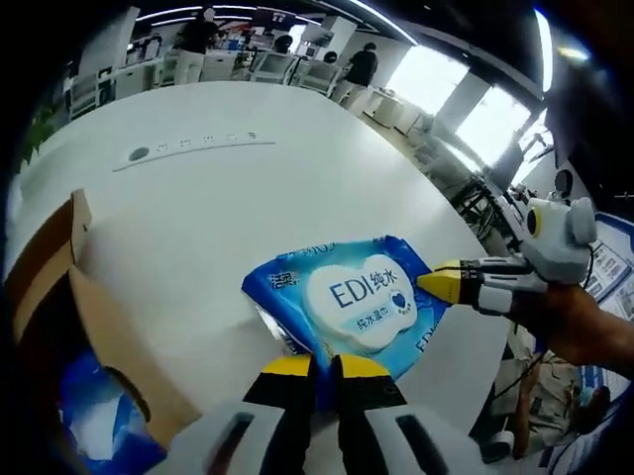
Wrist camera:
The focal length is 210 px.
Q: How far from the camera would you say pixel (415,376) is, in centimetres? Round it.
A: 19 cm
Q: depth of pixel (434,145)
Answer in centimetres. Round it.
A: 161 cm
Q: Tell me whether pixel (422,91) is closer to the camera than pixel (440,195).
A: no
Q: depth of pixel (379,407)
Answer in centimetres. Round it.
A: 6 cm
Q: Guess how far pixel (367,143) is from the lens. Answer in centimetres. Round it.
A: 50 cm
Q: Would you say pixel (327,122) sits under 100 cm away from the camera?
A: yes
